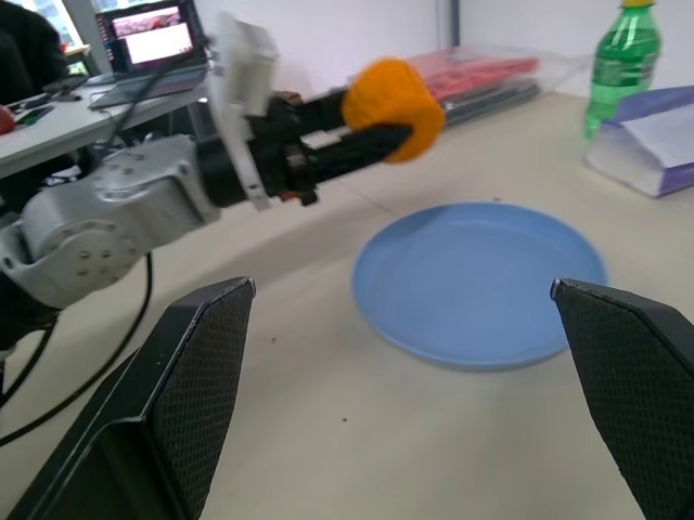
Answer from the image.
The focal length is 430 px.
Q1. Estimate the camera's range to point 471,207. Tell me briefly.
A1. The camera sees point 471,207 at a depth of 0.431 metres.

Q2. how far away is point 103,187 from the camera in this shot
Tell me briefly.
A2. The photo places point 103,187 at a depth of 0.262 metres.

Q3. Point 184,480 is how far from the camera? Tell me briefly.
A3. Point 184,480 has a depth from the camera of 0.065 metres.

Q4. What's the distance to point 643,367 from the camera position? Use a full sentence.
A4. The distance from the camera to point 643,367 comes out to 0.070 metres.

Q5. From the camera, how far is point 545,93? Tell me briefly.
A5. The photo places point 545,93 at a depth of 0.690 metres.

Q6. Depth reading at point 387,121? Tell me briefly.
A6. The photo places point 387,121 at a depth of 0.291 metres.

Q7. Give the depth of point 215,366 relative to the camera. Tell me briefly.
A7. The depth of point 215,366 is 0.077 metres.

